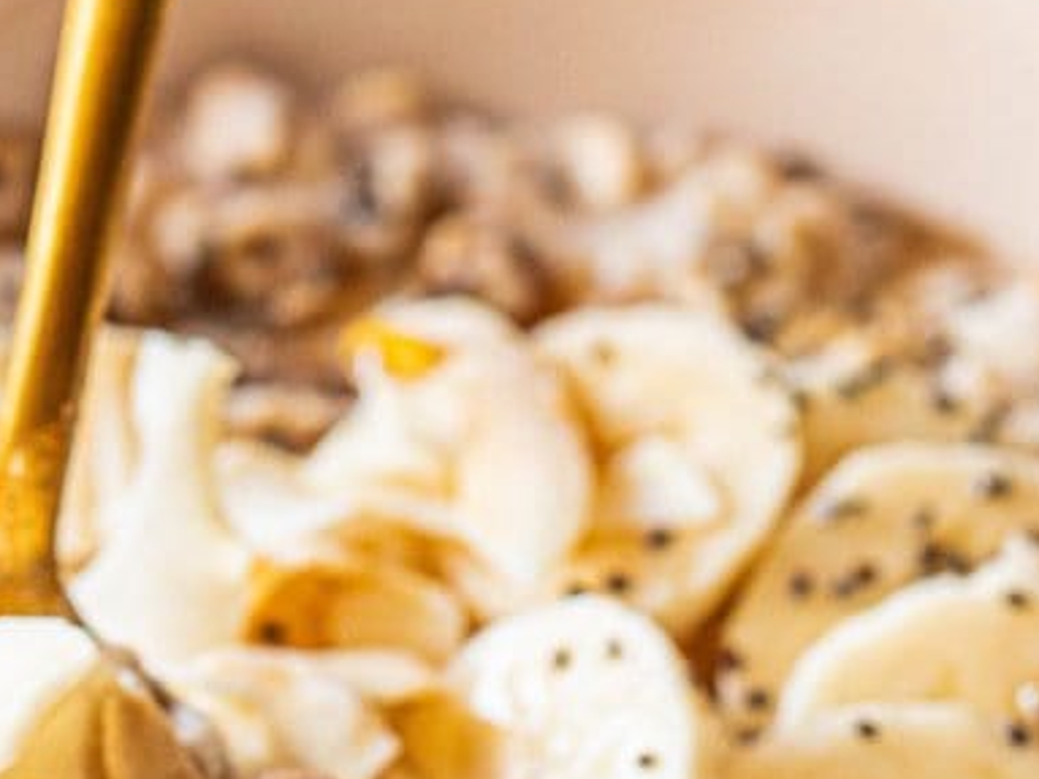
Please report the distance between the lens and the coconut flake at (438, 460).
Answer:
about 36.1 centimetres
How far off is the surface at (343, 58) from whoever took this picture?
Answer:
about 39.7 centimetres
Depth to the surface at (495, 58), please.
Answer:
about 39.7 centimetres
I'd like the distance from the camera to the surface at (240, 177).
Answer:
about 38.8 centimetres
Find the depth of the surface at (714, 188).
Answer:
about 38.8 centimetres
